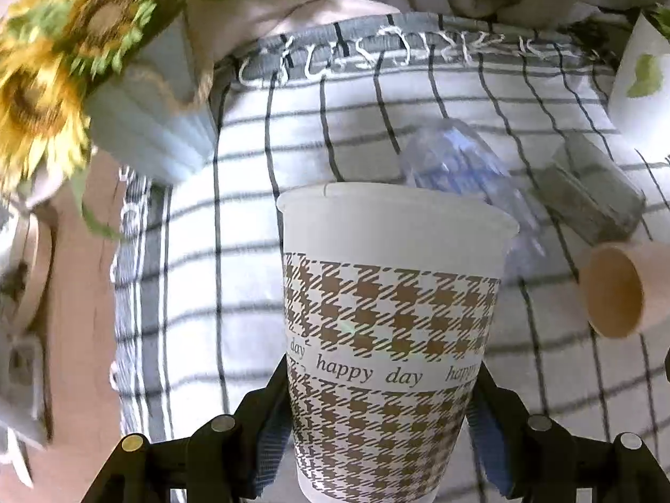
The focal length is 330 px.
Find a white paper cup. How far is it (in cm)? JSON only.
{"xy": [391, 274], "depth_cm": 7.1}
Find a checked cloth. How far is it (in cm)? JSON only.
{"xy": [326, 103], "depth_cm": 31.5}
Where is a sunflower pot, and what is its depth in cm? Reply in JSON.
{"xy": [148, 115], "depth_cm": 19.2}
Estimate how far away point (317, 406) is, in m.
0.080
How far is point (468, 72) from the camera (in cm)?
32.4
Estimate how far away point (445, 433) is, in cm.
8.5
